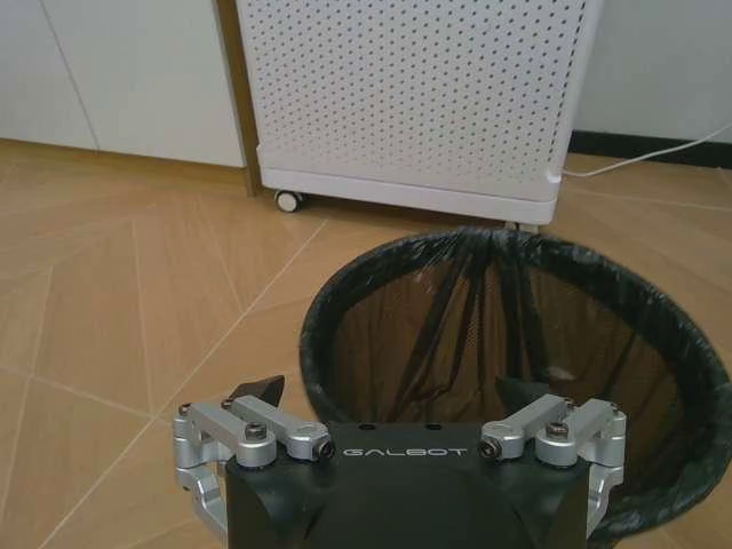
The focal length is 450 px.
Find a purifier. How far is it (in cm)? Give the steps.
Pixel: (411, 103)
Endpoints: (255, 112), (575, 112)
Size in pixels = 575 - 255 = 320 px
Physical size ~ 54.5 cm
Distance from the camera = focal length * physical size / size in pixels = 450 * 54.5 / 320 = 76.6 cm
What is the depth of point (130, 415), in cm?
54.3
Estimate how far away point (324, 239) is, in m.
0.862
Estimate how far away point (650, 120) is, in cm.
108.1
